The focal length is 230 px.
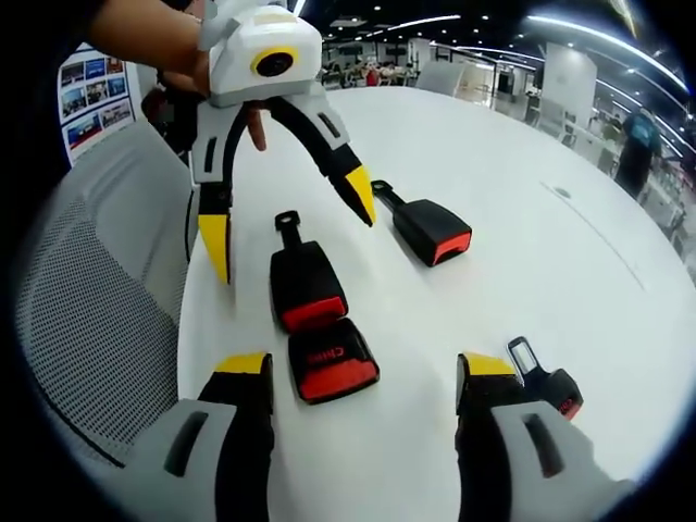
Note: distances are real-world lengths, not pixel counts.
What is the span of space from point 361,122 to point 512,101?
17.972 feet

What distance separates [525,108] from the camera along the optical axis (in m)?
3.125

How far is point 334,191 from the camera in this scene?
295 millimetres

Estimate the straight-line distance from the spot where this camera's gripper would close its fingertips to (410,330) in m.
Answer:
0.049

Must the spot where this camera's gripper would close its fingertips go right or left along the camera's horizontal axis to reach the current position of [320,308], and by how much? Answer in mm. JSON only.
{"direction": "left", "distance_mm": 26}

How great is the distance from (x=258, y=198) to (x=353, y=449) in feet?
1.029

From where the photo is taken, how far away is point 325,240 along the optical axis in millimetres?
228

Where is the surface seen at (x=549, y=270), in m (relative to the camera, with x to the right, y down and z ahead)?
(0.207, 0.013, 0.181)

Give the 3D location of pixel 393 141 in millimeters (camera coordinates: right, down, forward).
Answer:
(79, -239, 430)

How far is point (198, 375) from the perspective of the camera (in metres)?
0.133

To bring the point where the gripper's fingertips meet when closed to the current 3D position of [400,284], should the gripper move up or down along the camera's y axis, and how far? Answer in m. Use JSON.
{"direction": "up", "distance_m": 0.040}

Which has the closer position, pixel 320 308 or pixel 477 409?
pixel 477 409

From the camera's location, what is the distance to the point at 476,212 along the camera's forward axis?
0.250 meters

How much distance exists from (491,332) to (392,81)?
5785 millimetres

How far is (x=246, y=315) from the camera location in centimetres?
17.2

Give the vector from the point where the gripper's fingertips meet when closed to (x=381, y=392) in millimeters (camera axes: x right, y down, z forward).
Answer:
(13, 23, 3)

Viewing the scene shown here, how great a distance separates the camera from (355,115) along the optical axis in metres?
0.627

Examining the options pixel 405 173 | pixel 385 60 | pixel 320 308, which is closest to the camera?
pixel 320 308

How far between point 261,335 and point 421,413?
12.7 cm

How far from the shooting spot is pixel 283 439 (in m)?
0.106

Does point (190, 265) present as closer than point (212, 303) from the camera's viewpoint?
No

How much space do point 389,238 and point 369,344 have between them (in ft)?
0.359

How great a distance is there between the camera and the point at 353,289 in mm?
185

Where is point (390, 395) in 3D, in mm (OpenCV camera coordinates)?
(23, 87, 126)

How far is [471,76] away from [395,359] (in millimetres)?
6463

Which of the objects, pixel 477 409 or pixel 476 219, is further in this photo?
pixel 476 219

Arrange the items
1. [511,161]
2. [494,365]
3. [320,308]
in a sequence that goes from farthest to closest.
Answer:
[511,161], [320,308], [494,365]
